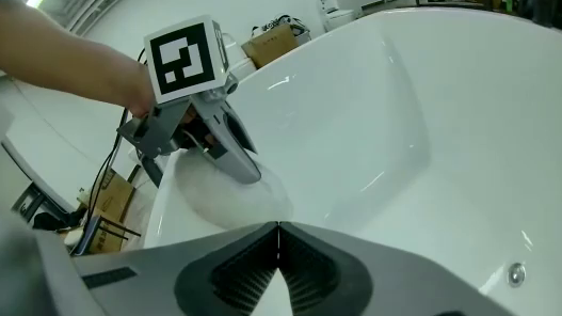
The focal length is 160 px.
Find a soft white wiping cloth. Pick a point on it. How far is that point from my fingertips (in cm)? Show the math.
Where the fingertips would meet: at (271, 218), depth ≈ 10.7 cm
Soft white wiping cloth: at (225, 203), depth ≈ 18.5 cm
Forward = object depth − fingertip depth = 18.5 − 10.7 = 7.8 cm
Right of the fingertips ≈ -6.1 cm
Down from the fingertips ≈ 2.1 cm
Total distance = √(forward² + right² + down²) = √(7.8² + (-6.1)² + 2.1²) = 10.1 cm
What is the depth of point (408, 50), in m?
0.367
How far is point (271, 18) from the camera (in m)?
2.254
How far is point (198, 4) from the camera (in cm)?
180.1
